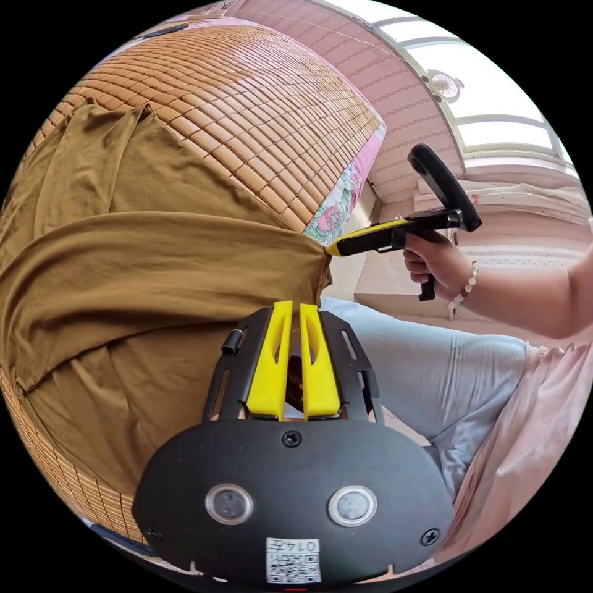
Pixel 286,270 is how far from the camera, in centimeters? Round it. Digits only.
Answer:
25
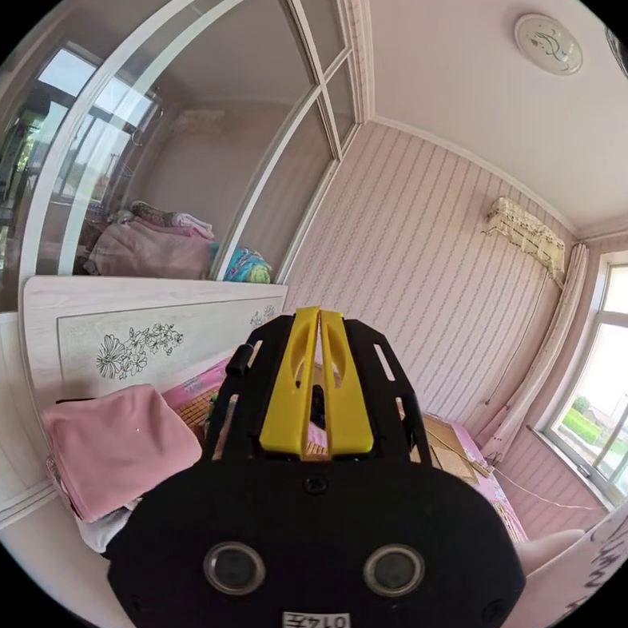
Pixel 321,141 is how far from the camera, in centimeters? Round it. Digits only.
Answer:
151
